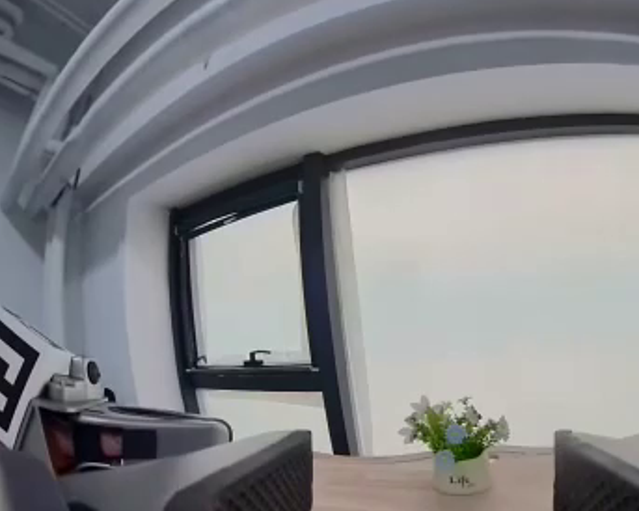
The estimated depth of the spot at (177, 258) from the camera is 158.2 cm.
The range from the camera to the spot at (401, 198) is 106.7 cm.
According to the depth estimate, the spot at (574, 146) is 76.1 cm from the camera.
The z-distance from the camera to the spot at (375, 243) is 109.4 cm.
